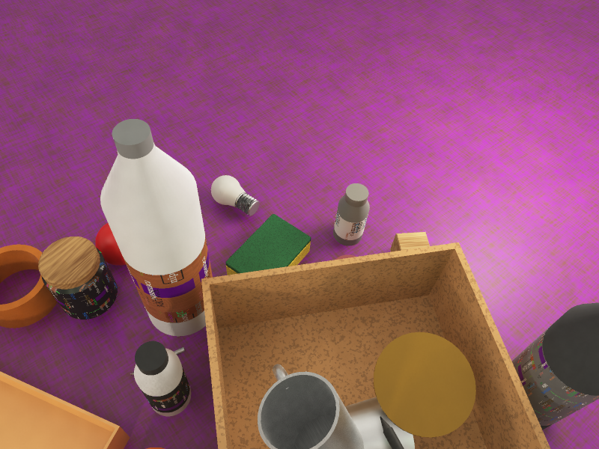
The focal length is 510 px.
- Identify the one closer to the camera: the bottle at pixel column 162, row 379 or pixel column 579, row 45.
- The bottle at pixel column 162, row 379
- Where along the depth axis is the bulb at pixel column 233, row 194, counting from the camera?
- ~0.729 metres
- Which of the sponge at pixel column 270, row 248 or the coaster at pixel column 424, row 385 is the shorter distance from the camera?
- The coaster
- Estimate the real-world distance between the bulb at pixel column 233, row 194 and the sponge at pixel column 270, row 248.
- ~0.105 metres
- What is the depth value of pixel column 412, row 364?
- ~0.534 metres
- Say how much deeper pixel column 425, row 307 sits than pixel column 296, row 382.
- ~0.214 metres
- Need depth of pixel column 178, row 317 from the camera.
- ~0.595 metres
